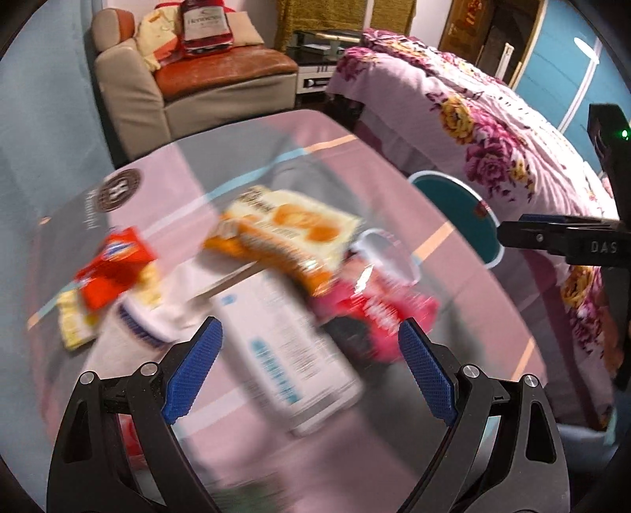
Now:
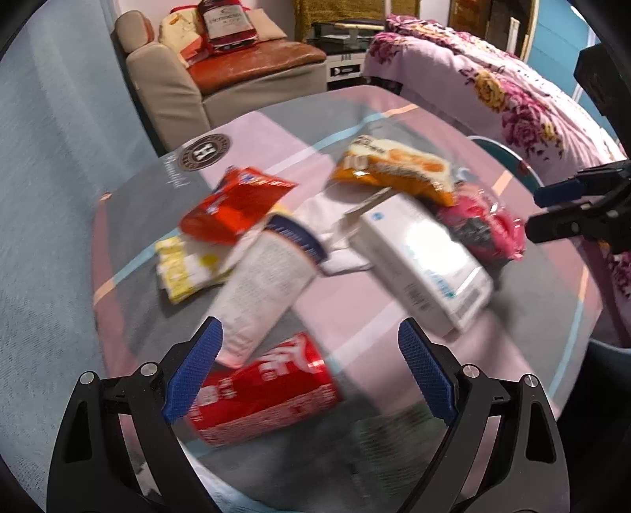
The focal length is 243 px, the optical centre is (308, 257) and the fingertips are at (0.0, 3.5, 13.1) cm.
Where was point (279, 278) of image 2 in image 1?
[122, 358]
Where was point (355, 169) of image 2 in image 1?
[221, 237]
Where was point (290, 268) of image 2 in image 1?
[129, 351]
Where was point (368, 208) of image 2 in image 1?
[224, 287]
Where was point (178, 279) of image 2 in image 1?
[71, 332]
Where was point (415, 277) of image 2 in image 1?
[253, 375]
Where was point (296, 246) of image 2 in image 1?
[132, 333]
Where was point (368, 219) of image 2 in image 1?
[218, 302]
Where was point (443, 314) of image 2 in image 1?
[280, 416]
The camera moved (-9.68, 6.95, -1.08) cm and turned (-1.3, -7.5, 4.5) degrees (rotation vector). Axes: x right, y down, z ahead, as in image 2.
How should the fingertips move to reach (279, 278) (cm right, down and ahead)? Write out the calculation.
Same point in image 1: (122, 358)
Lens distortion: too large to triangulate
Estimated depth ≈ 15.8 cm
Right of the camera = (x − centre x) × depth / focal length = (279 − 308) × 15.8 / 243 = -1.9 cm
Down from the camera = (y − centre y) × depth / focal length = (278 − 257) × 15.8 / 243 = 1.4 cm
From the fingertips = (right, down, depth) − fingertips = (-1.9, 1.4, 15.8) − (0.0, 3.5, 13.1) = (-1.9, -2.1, 2.7) cm
Between the fingers? no
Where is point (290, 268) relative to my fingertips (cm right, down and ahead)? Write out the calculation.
Same point in image 1: (129, 351)
Lens distortion: too large to triangulate
Estimated depth ≈ 16.1 cm
Right of the camera = (x − centre x) × depth / focal length = (290 − 308) × 16.1 / 243 = -1.2 cm
Down from the camera = (y − centre y) × depth / focal length = (268 − 257) × 16.1 / 243 = 0.7 cm
From the fingertips = (right, down, depth) − fingertips = (-1.2, 0.7, 16.1) − (0.0, 3.5, 13.1) = (-1.2, -2.8, 3.0) cm
Between the fingers? no
